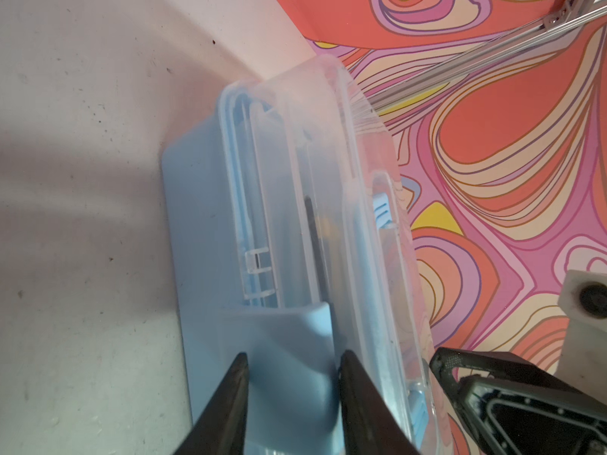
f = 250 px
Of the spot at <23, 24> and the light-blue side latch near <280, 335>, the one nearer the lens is the light-blue side latch near <280, 335>.
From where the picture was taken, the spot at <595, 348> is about 170 mm away.
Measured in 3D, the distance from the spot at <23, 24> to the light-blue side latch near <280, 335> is 182 mm.
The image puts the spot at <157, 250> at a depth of 156 mm.
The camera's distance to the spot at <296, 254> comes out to 121 mm.
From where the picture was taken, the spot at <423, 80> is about 670 mm away.
